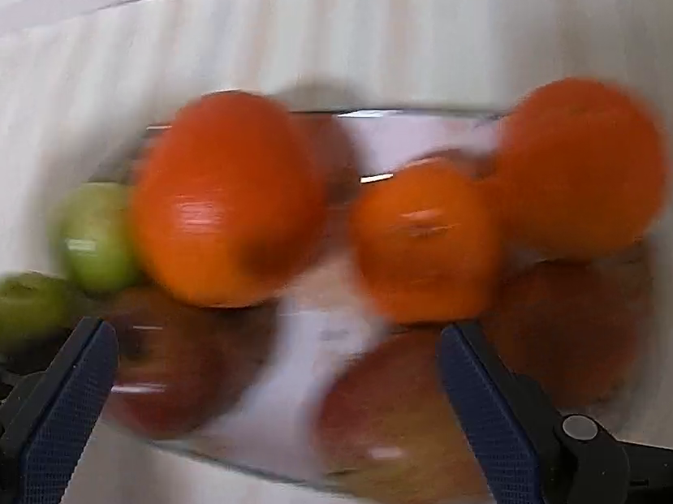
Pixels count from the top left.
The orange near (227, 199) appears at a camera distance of 16.8 centimetres.
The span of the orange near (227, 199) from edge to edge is 7.7 centimetres.
